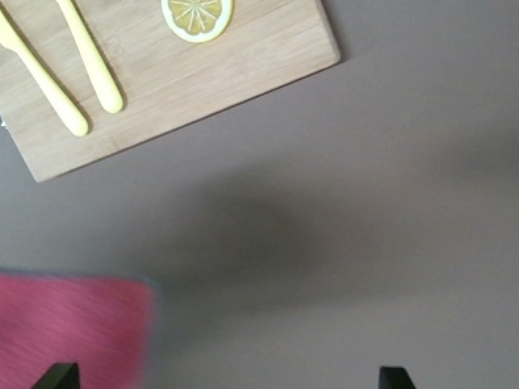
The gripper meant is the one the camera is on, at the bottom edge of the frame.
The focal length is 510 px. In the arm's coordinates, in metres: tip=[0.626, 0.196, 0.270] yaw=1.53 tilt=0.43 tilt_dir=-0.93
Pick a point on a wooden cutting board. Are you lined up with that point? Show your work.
Wooden cutting board: pixel (175, 83)
Going straight down, the gripper lands at: (367, 143)
Gap right in the picture ≈ -0.160 m
Gap up in the picture ≈ 0.042 m
Picture right, in the arm's axes = (cos(yaw), sin(yaw)) = (cos(1.53), sin(1.53)) = (0.041, 0.999)
Picture up, in the arm's axes = (-sin(yaw), cos(yaw)) = (-0.999, 0.041)
Move = gap right × picture right + gap up × picture up = -0.160 × (0.041, 0.999) + 0.042 × (-0.999, 0.041) = (-0.049, -0.158) m
Target = tip + move = (0.626, 0.196) + (-0.049, -0.158) = (0.577, 0.038) m
Length of the move = √((-0.049)² + (-0.158)²) = 0.165 m
Lined up (within 0.02 m)? 0.165 ≥ 0.02, so no
